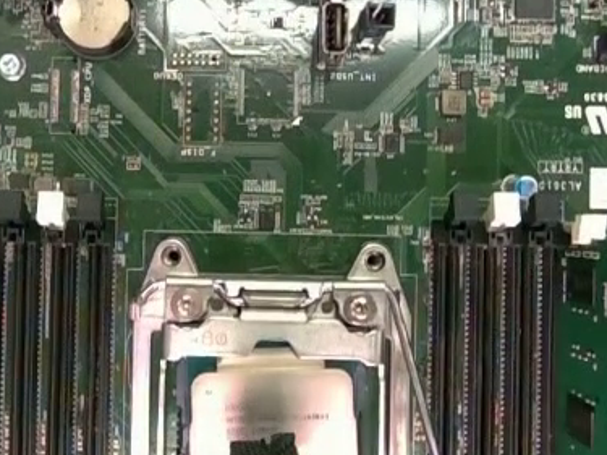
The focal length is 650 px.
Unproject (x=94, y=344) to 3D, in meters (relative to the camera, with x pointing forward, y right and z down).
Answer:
(0.171, -0.057, 0.032)

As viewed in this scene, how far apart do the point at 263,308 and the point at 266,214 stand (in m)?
0.03

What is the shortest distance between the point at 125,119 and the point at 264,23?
0.05m

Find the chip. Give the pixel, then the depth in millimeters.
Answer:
(272,395), 170 millimeters

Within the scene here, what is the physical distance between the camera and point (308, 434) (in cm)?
17.1

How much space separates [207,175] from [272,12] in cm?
4.9

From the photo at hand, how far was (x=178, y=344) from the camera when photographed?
0.553ft

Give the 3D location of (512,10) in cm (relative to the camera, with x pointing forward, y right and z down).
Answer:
(18.5, 5.8, -6.1)

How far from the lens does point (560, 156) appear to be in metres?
0.19

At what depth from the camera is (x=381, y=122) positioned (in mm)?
181

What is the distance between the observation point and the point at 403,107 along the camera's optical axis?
182mm

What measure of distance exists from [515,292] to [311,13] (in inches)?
3.72

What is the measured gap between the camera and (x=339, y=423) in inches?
6.76

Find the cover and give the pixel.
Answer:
(198, 339)

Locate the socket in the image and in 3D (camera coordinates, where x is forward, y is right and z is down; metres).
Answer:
(143, 433), at (0.172, -0.043, 0.056)

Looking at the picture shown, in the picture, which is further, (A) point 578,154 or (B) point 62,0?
(A) point 578,154

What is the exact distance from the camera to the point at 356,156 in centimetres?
18.1

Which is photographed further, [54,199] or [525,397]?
[525,397]

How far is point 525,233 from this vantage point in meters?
0.18
